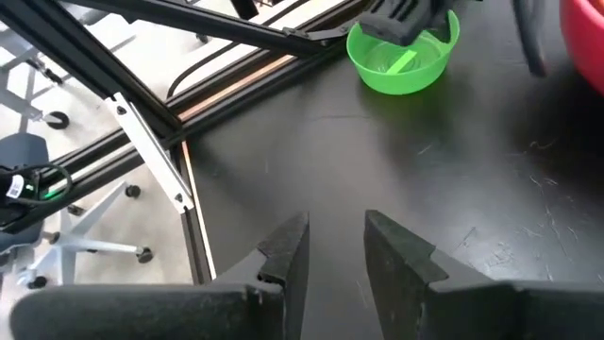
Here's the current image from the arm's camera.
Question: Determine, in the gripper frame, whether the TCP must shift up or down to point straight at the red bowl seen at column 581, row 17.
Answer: up

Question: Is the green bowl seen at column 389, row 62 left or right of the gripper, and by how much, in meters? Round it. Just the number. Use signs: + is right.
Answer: +0.10

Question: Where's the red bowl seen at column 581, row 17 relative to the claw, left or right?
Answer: right

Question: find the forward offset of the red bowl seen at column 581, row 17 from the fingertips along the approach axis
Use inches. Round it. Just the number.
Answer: 6

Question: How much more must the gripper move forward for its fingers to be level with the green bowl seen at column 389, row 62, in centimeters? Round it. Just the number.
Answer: 34

